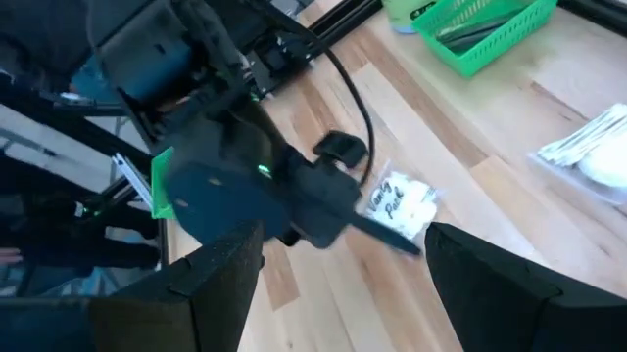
estimated depth of the spot at pixel (433,22): 0.464 m
the spot at pixel (265,51) to the spot at pixel (370,195) dist: 0.356 m
depth order the spot at pixel (205,80) vs the spot at pixel (370,195) - farther: the spot at pixel (370,195)
camera-to-Vanity Pack packet located at (402,204) distance: 0.402 m
the spot at pixel (265,51)-the spot at pixel (312,275) closer to camera: the spot at pixel (312,275)
the spot at pixel (524,61) observed depth: 0.407 m
measured distance the Vanity Pack packet located at (402,204) to the spot at pixel (65,162): 3.706 m
the spot at pixel (65,162) z-depth: 3.082 m
